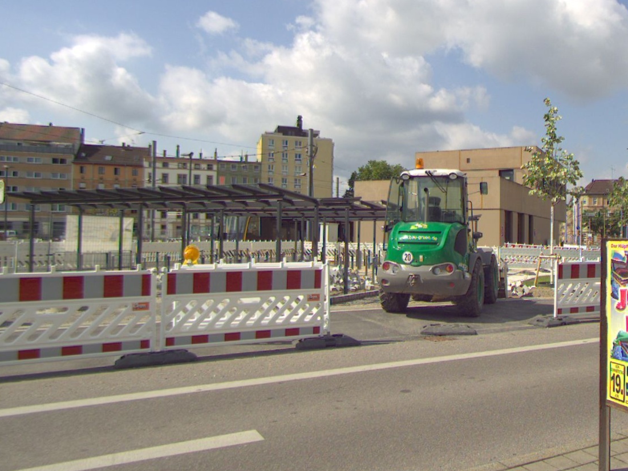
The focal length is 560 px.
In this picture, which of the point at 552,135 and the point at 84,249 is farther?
the point at 84,249

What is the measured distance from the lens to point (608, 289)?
2.84 m

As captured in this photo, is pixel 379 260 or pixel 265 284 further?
pixel 379 260

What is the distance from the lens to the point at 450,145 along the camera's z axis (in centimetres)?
3993

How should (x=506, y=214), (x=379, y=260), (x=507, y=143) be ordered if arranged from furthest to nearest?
1. (x=507, y=143)
2. (x=506, y=214)
3. (x=379, y=260)

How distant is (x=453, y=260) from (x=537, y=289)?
5475 mm

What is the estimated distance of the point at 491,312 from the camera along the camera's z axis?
10.2 meters

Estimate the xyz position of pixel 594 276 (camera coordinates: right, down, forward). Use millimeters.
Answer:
(1528, 218, 2882)

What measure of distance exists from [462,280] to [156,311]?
20.5ft

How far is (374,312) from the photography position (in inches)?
406

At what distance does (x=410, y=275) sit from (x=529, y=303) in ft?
10.3

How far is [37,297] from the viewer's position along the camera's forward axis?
690cm

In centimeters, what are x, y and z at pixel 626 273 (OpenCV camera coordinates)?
(162, 20, 271)

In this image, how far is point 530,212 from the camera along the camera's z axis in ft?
119

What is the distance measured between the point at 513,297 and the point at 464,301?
2.72 metres

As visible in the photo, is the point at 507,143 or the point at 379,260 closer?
the point at 379,260

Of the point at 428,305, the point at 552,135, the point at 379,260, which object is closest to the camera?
the point at 379,260

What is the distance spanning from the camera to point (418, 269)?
9.54m

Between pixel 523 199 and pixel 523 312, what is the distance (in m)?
26.4

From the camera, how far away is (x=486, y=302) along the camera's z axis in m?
11.4

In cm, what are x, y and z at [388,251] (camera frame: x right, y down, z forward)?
(134, 28, 995)

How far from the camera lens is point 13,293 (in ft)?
21.7

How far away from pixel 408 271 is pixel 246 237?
18.5 metres
